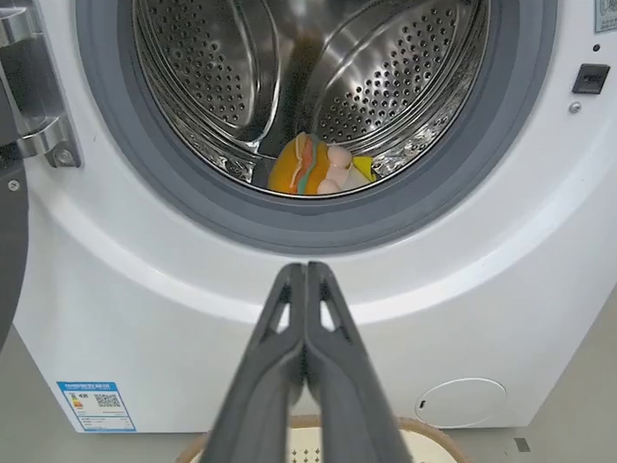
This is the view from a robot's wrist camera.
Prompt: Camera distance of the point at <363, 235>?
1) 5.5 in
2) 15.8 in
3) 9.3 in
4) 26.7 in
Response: 2

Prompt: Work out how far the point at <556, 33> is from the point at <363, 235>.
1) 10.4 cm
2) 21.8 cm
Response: 2

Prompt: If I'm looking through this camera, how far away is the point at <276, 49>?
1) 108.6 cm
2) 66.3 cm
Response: 2

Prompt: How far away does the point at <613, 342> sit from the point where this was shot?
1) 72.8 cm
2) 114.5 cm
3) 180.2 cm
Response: 1

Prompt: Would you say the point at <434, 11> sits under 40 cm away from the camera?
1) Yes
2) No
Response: 2

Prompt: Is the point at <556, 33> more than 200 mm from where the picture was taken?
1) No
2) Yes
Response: 2

